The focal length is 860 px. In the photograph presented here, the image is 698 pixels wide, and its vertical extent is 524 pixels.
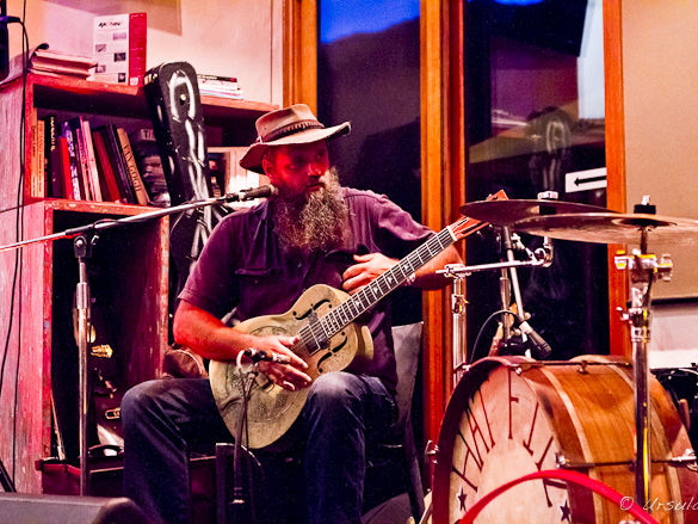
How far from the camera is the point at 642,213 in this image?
72.9 inches

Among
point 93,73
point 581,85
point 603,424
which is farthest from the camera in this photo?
point 93,73

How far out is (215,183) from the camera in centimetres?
387

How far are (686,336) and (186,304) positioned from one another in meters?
1.67

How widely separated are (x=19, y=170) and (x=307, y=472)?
5.94 ft

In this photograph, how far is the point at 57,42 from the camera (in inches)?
155

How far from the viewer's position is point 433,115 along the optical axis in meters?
3.65

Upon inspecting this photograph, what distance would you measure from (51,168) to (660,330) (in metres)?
2.41

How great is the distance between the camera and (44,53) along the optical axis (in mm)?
3402

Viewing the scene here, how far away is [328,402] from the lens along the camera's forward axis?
8.01 feet

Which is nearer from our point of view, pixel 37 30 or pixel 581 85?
pixel 581 85

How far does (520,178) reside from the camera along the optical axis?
134 inches

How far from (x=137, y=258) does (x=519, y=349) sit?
1.65 m

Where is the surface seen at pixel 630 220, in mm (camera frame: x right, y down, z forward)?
(601, -89, 1826)

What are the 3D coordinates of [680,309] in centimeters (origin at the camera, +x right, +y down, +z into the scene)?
(109, 16, 280)

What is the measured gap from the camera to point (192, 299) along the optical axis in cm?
300

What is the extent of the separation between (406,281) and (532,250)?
86 cm

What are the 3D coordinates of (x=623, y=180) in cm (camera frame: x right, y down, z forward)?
(93, -27, 290)

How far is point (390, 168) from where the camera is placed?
391 cm

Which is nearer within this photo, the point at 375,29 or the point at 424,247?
the point at 424,247

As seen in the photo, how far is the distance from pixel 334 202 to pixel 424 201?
81cm

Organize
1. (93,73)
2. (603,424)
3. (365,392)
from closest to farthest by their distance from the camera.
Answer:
(603,424), (365,392), (93,73)

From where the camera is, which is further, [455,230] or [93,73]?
[93,73]
